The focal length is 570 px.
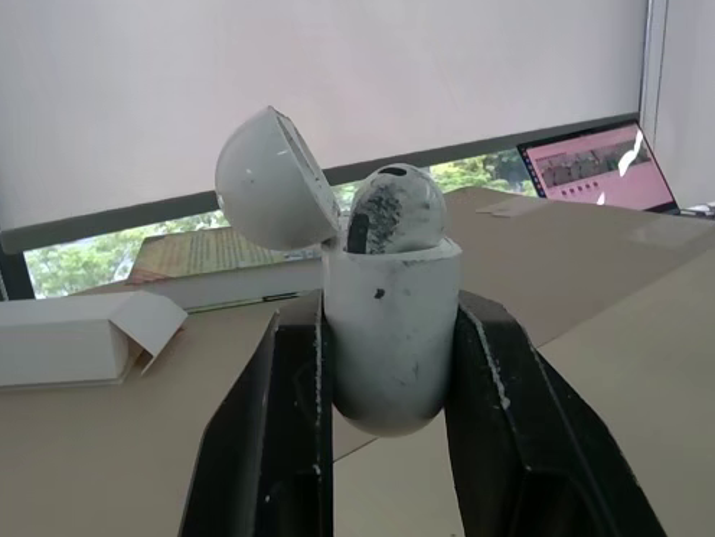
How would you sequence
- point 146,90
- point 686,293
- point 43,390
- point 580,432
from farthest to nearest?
point 146,90, point 686,293, point 43,390, point 580,432

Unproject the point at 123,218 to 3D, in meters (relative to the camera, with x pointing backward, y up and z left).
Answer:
(-0.712, 0.064, 0.299)

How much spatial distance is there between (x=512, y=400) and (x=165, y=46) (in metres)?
0.771

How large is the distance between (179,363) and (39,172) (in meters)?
0.415

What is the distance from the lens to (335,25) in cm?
85.5

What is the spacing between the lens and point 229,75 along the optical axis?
30.59 inches

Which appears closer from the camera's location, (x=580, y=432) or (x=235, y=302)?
(x=580, y=432)

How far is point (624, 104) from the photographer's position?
1260 millimetres

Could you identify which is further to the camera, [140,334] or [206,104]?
[206,104]

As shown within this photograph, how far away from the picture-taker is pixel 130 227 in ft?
2.353

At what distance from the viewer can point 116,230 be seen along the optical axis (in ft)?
2.323

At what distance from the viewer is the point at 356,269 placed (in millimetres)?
78

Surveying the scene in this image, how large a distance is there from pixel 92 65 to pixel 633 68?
1105 mm

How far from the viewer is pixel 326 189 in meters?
0.085

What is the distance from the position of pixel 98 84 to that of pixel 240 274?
15.04 inches

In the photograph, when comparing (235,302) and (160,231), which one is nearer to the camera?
(235,302)

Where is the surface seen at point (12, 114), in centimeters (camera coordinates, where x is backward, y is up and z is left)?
(-63.8, 17.8, 40.0)

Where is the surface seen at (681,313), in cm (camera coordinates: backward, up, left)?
(-40.2, -3.2, -22.7)

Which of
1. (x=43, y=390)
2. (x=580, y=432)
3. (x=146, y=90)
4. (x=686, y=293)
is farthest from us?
(x=146, y=90)

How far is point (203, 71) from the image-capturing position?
75.6 centimetres

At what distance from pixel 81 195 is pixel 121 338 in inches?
15.63

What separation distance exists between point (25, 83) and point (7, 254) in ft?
0.657

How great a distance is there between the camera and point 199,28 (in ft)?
2.443
